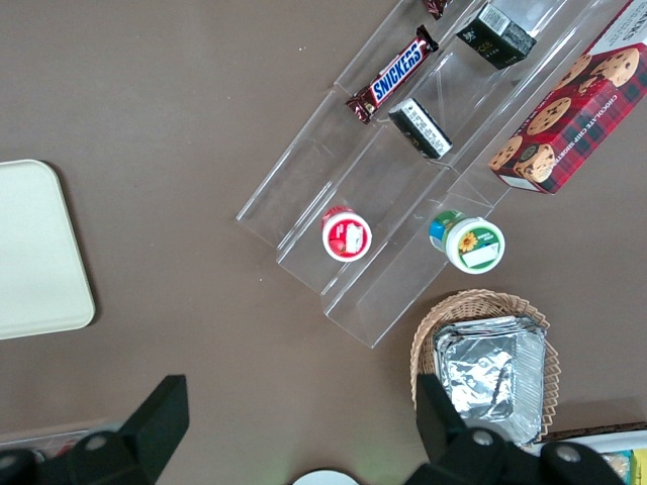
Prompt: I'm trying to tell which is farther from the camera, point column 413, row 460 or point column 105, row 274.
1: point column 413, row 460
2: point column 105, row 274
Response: 1

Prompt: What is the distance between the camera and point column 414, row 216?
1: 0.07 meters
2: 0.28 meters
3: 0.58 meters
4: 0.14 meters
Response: 3

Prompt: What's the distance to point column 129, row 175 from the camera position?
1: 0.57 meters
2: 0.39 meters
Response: 1

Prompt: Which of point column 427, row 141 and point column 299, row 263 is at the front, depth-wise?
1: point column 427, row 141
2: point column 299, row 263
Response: 1

